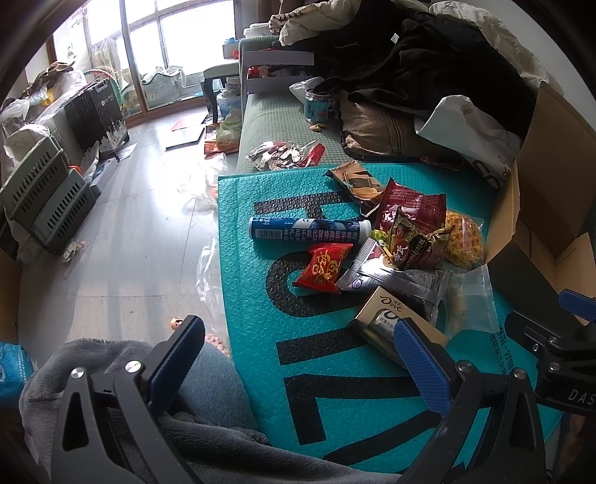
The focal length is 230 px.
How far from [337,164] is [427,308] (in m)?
0.294

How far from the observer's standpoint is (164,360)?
6.8 cm

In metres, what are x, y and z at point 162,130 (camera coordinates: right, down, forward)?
(-1.040, -0.932, 1.348)

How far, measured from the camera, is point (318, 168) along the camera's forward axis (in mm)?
360

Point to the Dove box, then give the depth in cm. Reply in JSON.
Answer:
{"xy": [387, 316], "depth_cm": 19.6}

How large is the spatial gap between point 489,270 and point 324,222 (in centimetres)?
25.2

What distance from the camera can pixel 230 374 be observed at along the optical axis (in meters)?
0.183

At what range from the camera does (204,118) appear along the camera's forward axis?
138.7 cm

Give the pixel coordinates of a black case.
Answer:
[94,112]

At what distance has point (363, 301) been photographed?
0.241 m

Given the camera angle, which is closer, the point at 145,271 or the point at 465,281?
the point at 465,281

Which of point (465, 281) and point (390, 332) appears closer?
point (390, 332)

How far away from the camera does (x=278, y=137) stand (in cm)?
44.2

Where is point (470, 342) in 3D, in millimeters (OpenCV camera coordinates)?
(212, 111, 205)

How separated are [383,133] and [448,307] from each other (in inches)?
13.27

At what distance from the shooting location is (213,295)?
0.454m

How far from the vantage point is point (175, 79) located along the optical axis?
5.349ft

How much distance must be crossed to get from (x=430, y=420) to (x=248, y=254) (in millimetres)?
287

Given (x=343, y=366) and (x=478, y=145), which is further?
(x=478, y=145)
